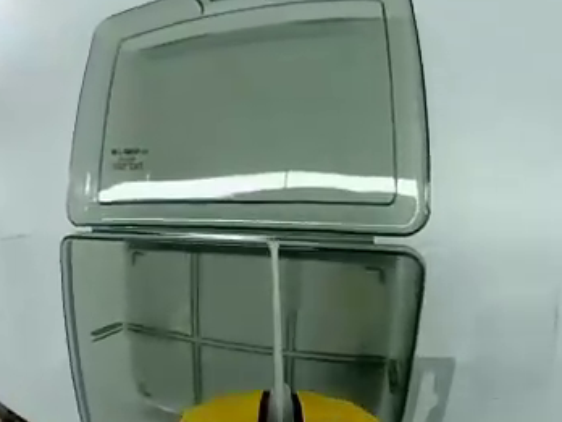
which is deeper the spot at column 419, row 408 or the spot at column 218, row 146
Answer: The spot at column 218, row 146.
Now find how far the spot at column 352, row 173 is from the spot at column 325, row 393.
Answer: About 11.1cm.
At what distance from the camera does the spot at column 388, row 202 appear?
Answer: About 12.1cm.
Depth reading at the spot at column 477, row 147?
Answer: About 14.4cm.
